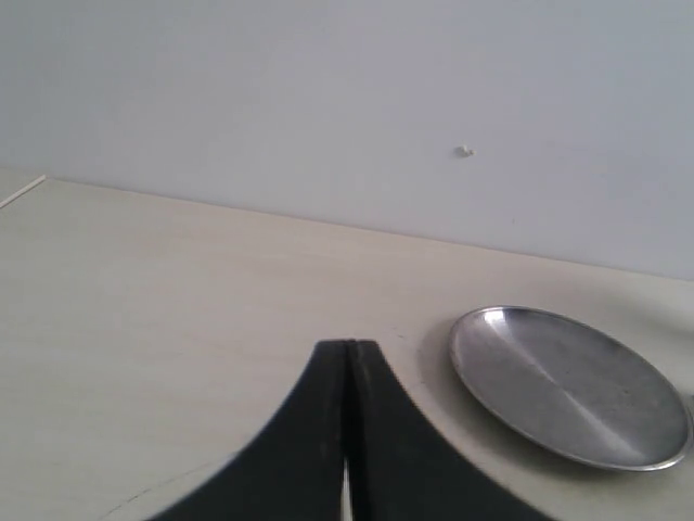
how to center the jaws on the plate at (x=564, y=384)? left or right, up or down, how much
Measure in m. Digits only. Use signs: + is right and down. (+0.192, +0.218)
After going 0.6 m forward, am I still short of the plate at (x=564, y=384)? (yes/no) no
